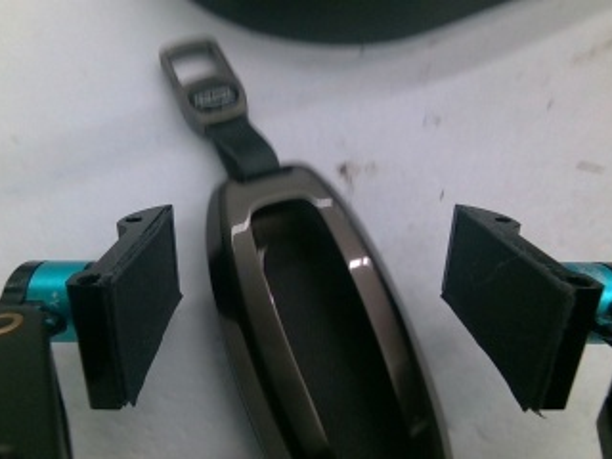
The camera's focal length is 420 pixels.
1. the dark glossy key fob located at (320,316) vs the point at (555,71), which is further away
the point at (555,71)
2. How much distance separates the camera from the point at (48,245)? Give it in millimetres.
approx. 107 mm
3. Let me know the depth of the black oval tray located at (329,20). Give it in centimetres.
approx. 14.9 cm
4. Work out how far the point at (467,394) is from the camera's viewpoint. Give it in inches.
approx. 4.1 in
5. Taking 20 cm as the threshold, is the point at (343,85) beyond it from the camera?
no
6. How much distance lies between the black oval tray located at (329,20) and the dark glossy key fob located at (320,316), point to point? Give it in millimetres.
approx. 113 mm
